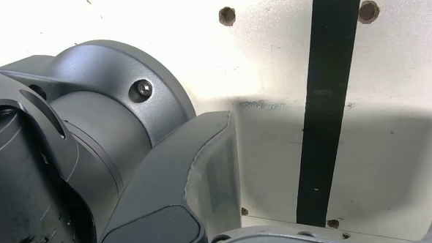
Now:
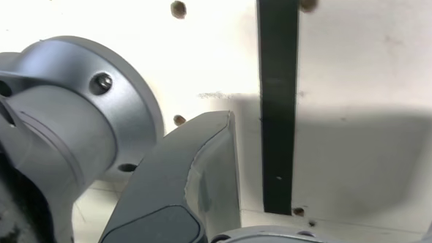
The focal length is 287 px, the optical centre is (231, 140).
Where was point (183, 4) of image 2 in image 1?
[233, 10]
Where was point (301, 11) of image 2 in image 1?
[359, 21]
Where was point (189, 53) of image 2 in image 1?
[234, 61]
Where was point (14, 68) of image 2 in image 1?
[50, 73]
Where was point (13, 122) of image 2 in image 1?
[63, 133]
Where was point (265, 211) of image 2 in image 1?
[297, 222]
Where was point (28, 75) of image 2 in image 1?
[65, 80]
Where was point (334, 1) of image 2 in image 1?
[395, 12]
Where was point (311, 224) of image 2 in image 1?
[345, 236]
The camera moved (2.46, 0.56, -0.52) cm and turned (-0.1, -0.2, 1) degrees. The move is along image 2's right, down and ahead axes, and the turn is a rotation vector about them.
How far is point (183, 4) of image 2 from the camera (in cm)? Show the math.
In image 1: (233, 10)
Lens distortion: small
Corrected for the turn = (233, 10) rotated by (0.1, 0.2, -1) degrees = (232, 9)
Shift in x = 232 - 183 = 49 px
Pixels from centre = 232 - 231 = 1 px
Depth = (focal length · move right - pixels from centre · move ahead) / shift = (287 · 2.46 - 1 · (-0.52)) / 49 = (706.02 - (-0.52)) / 49 = 706.54 / 49 = 14.4 cm
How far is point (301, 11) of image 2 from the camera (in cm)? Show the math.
In image 1: (359, 21)
Lens distortion: small
Corrected for the turn = (359, 21) rotated by (0.1, 0.2, -1) degrees = (358, 18)
Shift in x = 358 - 301 = 57 px
Pixels from centre = 358 - 231 = 127 px
Depth = (focal length · move right - pixels from centre · move ahead) / shift = (287 · 2.46 - 127 · (-0.52)) / 57 = (706.02 - (-66.04)) / 57 = 772.06 / 57 = 13.5 cm
